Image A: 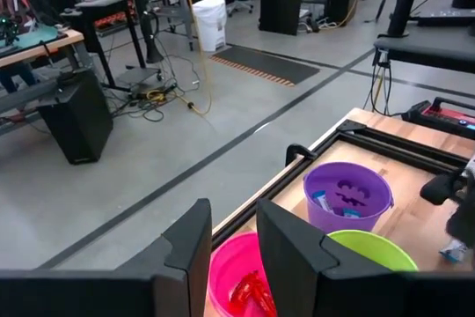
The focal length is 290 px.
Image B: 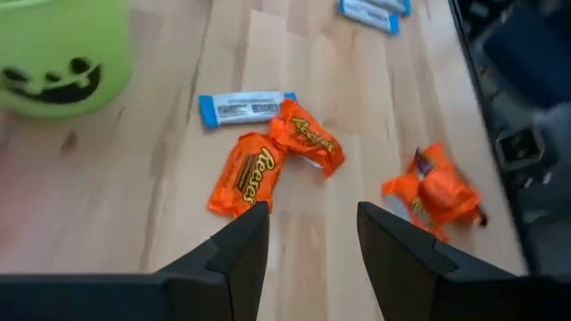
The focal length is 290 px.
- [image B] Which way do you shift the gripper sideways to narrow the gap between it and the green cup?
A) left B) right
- A
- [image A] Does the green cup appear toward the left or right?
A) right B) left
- A
